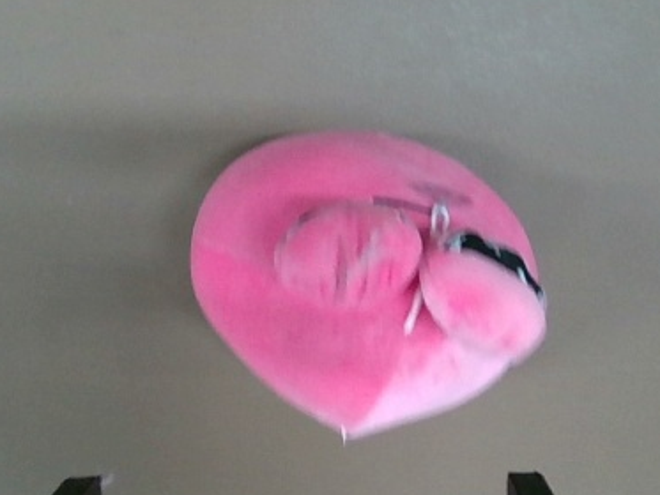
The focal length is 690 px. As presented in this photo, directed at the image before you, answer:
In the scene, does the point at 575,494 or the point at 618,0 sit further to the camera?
the point at 575,494

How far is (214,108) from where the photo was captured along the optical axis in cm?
41.8

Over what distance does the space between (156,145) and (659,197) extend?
0.32 m

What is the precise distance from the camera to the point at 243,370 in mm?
461

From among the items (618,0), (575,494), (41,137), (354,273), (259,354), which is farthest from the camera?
(575,494)

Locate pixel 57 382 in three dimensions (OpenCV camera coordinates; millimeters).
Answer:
(-183, 91, 467)

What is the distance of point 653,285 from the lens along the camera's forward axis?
0.44 meters

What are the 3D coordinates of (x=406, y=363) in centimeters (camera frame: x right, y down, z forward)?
(3.3, 5.0, 29.5)

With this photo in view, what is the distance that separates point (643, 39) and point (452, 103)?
11.9 cm

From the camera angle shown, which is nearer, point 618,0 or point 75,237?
point 618,0

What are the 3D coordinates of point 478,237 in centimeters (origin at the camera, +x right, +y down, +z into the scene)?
(6.1, -0.4, 27.9)

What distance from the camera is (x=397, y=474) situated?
478 millimetres

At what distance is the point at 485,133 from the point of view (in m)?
0.42

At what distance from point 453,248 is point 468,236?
0.039 ft

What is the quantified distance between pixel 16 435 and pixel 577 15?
0.46 m

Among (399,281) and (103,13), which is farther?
(103,13)

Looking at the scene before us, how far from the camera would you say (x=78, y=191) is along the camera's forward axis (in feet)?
1.42

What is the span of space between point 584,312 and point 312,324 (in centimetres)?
22.5

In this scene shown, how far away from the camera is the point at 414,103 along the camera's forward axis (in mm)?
413

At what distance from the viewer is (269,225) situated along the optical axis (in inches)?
12.23

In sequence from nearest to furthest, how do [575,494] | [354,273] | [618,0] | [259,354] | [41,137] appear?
[354,273] → [259,354] → [618,0] → [41,137] → [575,494]

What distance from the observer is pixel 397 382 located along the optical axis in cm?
30.1

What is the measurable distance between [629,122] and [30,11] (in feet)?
1.20
